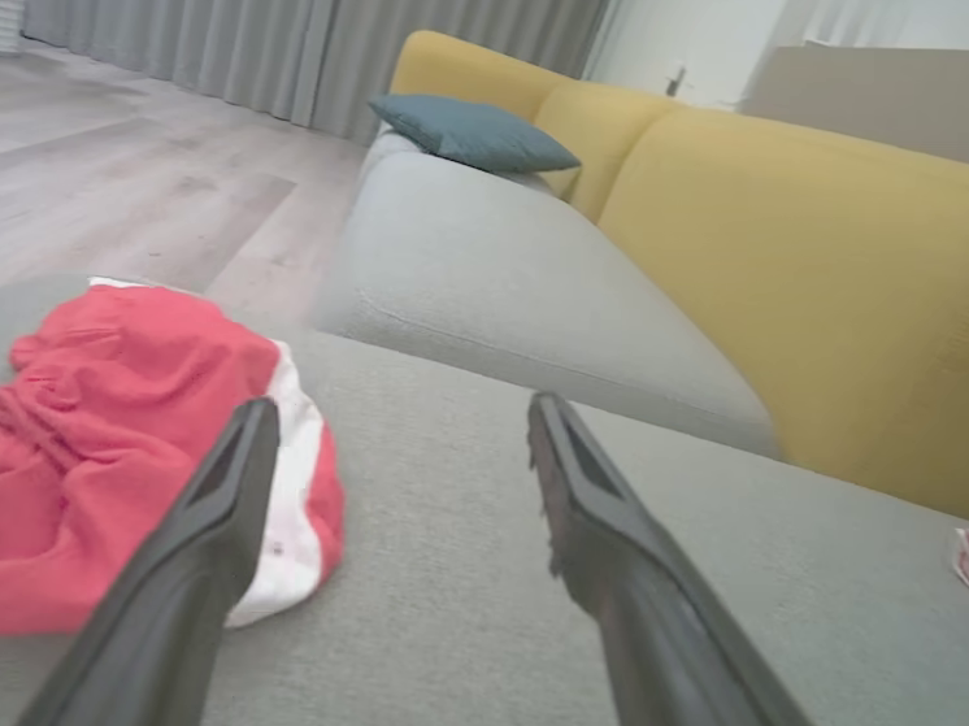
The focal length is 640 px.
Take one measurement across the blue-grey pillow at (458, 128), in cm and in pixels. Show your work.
Physical size ~ 64.5 cm
Edges: (370, 102), (578, 165)
Size in the image = sqrt((578 - 370)**2 + (165 - 102)**2) = 217 px
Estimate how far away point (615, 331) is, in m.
0.765
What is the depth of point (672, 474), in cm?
44.3
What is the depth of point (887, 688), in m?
0.307
